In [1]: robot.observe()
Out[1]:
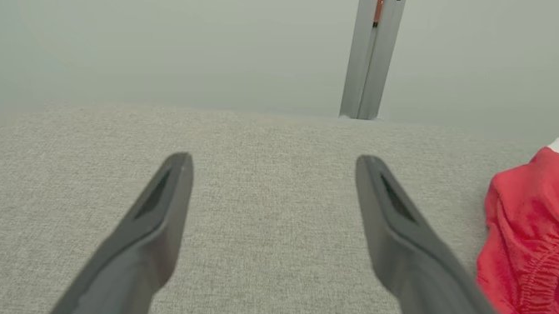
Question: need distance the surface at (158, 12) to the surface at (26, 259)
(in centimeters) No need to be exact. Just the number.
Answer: 56

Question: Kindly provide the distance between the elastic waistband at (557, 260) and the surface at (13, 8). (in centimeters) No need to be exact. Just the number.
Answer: 85

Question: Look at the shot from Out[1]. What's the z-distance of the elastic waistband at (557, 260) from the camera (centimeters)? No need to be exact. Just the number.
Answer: 24

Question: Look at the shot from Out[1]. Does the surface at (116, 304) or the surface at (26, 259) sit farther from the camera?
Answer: surface at (26, 259)

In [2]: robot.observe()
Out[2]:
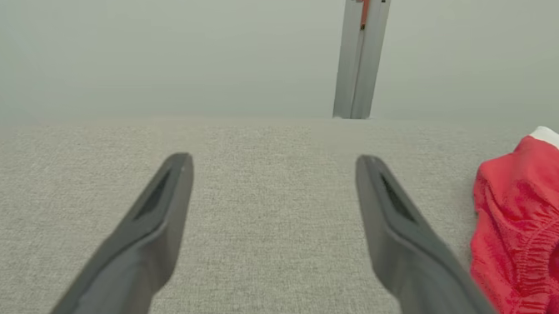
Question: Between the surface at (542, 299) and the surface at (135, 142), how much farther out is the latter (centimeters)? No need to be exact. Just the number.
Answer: 19

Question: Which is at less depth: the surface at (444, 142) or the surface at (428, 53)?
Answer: surface at (444, 142)

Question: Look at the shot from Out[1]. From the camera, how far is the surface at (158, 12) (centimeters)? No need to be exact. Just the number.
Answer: 71

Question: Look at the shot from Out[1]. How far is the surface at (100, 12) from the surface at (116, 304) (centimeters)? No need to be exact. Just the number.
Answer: 76

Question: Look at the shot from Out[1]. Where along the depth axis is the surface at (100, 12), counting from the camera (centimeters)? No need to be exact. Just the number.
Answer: 71

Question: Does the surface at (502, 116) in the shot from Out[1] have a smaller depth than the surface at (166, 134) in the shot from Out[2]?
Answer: no

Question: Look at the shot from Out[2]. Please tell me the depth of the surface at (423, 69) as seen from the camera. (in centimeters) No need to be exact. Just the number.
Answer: 80

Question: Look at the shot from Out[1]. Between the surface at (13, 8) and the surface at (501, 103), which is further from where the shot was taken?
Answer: surface at (501, 103)

